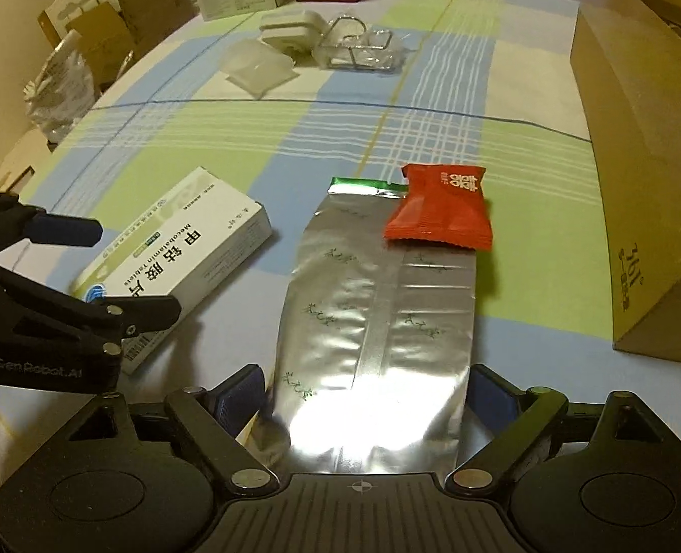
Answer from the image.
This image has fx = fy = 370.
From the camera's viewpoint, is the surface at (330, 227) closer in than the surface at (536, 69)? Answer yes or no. yes
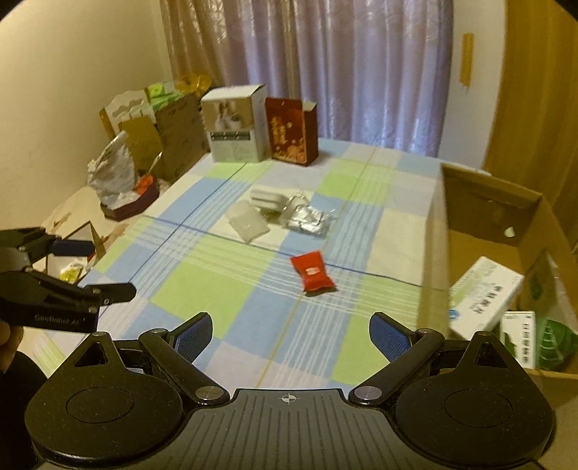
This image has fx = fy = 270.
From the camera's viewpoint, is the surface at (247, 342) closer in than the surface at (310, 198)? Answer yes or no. yes
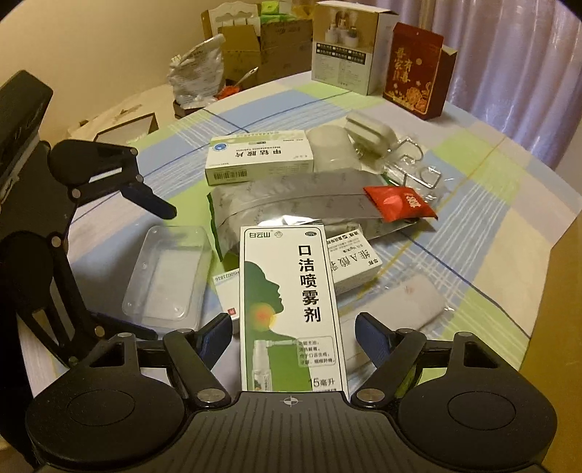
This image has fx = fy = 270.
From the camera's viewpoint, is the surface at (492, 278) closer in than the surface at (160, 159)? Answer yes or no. yes
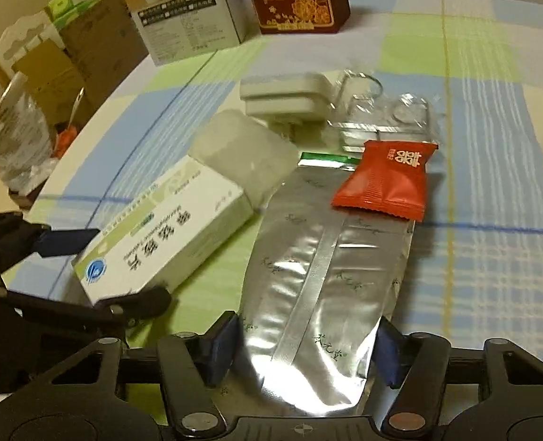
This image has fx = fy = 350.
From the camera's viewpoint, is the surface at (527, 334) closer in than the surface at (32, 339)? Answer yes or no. no
